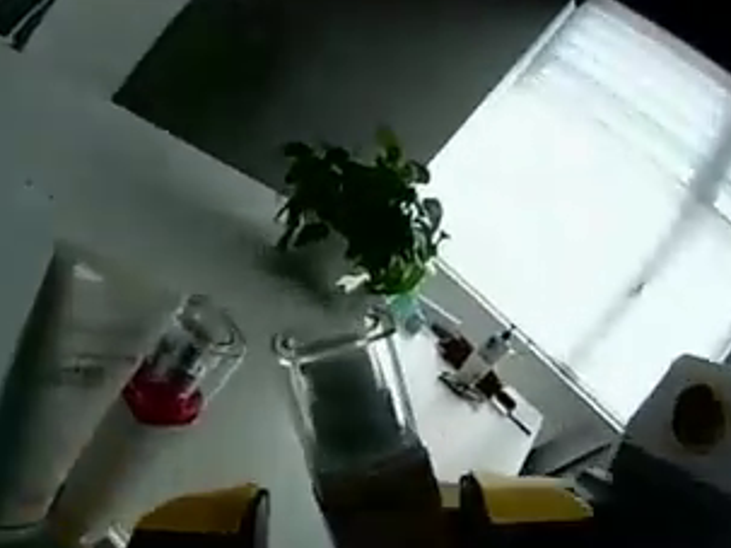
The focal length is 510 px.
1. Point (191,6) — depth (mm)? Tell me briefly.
The z-distance from the camera to point (191,6) is 3405 millimetres.
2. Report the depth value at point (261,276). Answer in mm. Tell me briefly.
The estimated depth of point (261,276) from the camera is 874 millimetres.
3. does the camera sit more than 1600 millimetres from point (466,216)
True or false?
true
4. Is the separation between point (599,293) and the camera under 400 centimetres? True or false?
true
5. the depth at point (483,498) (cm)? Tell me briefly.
Point (483,498) appears at a camera distance of 9.7 centimetres.
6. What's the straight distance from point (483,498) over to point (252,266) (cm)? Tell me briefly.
In the real scene, point (483,498) and point (252,266) are separated by 81.7 centimetres, point to point.
